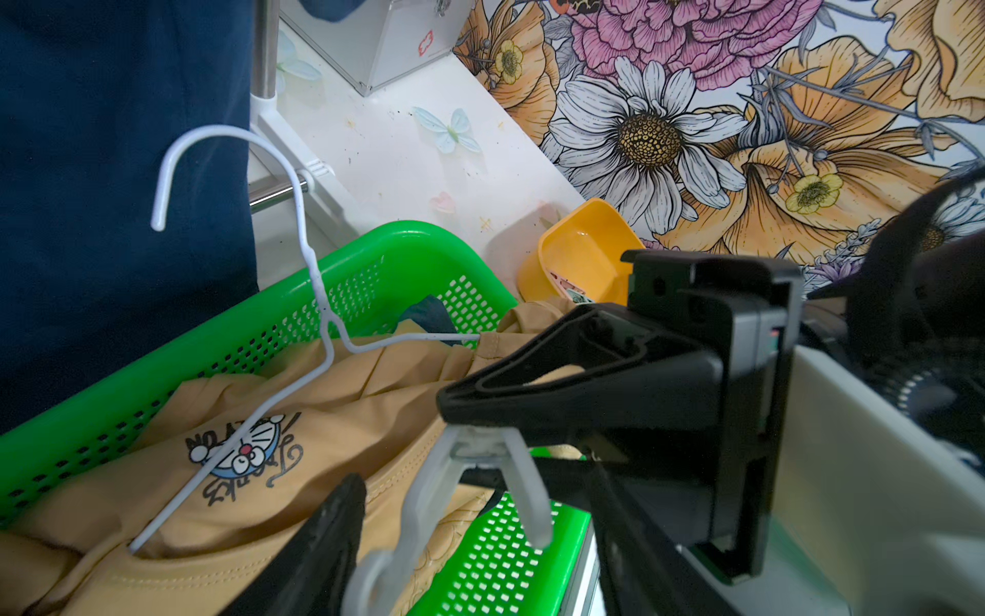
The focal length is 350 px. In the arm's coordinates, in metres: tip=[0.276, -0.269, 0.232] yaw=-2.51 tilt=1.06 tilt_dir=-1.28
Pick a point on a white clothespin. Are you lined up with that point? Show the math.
White clothespin: at (470, 445)
Spot straight below the gripper: (482, 493)
Gap right in the picture: about -0.001 m
Gap up in the picture: about 0.012 m
Picture right, in the arm's axes = (cos(yaw), sin(yaw)) = (cos(-2.51), sin(-2.51)) = (-0.807, -0.590)
Picture up, in the arm's axes = (-sin(yaw), cos(yaw)) = (0.590, -0.807)
Move = gap right * picture right + gap up * picture up = -0.001 * (-0.807, -0.590) + 0.012 * (0.590, -0.807) = (0.008, -0.009) m
Target = tip + move = (0.276, -0.269) + (0.008, -0.009) = (0.284, -0.278) m
Distance to move = sqrt(0.008^2 + (-0.009)^2) = 0.012 m
Lined up (within 0.02 m)? 0.012 < 0.02, so yes
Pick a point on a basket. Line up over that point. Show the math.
Basket: at (408, 262)
Spot straight below the gripper: (482, 493)
Gap right in the picture: about 0.019 m (as if seen from straight overhead; perspective puts the point's pixel left of the landing spot)
Gap up in the picture: about 0.173 m
Picture right, in the arm's axes = (cos(yaw), sin(yaw)) = (cos(-2.51), sin(-2.51)) = (-0.807, -0.590)
Picture up, in the arm's axes = (-sin(yaw), cos(yaw)) = (0.590, -0.807)
Move = gap right * picture right + gap up * picture up = 0.019 * (-0.807, -0.590) + 0.173 * (0.590, -0.807) = (0.087, -0.151) m
Target = tip + move = (0.276, -0.269) + (0.087, -0.151) = (0.363, -0.420) m
Distance to move = sqrt(0.087^2 + (-0.151)^2) = 0.174 m
Lined up already (within 0.02 m)? 0.174 >= 0.02, so no
